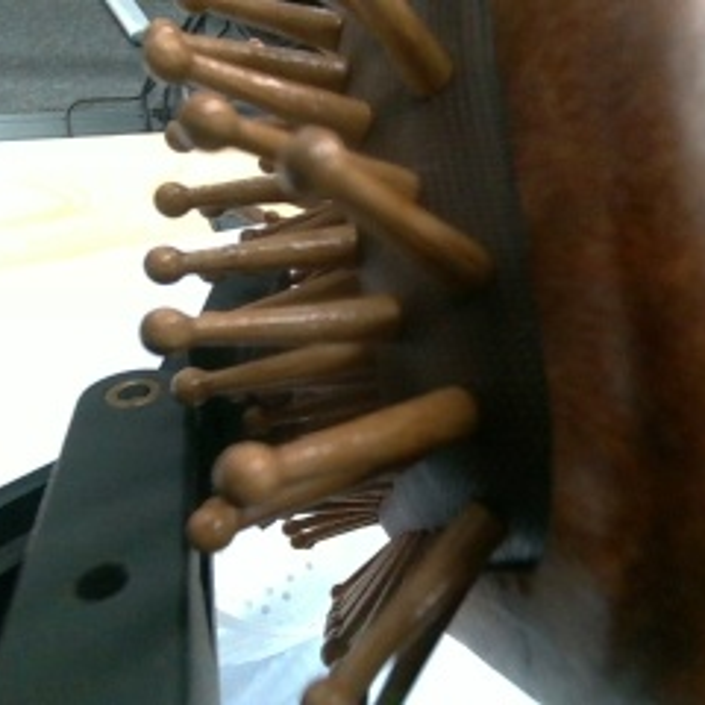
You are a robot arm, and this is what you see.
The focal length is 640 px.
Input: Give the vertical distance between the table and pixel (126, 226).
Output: Approx. 0 millimetres
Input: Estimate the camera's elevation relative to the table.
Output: Approx. 257 millimetres
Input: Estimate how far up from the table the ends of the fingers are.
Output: Approx. 190 millimetres
